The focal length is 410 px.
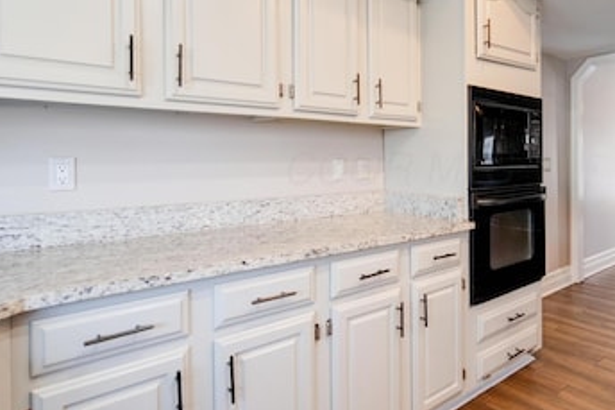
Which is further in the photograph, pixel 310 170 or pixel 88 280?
pixel 310 170

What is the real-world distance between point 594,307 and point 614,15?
7.74ft

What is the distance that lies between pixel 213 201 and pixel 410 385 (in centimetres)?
120

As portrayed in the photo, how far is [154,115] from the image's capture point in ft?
6.10

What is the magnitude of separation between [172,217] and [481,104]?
5.03 feet

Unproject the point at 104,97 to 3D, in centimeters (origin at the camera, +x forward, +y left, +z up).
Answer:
(153, 64, 38)

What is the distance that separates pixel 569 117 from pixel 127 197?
3.81 meters

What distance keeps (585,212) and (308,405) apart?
143 inches

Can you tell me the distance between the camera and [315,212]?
2.20 meters

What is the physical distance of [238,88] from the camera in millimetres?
1702

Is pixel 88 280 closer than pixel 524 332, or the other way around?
pixel 88 280

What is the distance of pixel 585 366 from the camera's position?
7.42 ft

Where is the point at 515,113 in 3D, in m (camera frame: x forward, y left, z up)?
(2.07, -1.20, 0.52)

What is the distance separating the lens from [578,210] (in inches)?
140

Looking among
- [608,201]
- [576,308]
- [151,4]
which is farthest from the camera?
[608,201]

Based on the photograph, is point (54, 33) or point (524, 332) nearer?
point (54, 33)

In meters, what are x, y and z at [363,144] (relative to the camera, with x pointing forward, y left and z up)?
(2.34, -0.36, 0.37)

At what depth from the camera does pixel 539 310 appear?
2.35 metres

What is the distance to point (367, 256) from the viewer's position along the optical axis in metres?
1.63

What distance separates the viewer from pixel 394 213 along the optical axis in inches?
90.7

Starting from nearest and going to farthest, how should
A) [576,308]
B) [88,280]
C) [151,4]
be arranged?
1. [88,280]
2. [151,4]
3. [576,308]

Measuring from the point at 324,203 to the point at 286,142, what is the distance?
38cm

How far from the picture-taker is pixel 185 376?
136cm
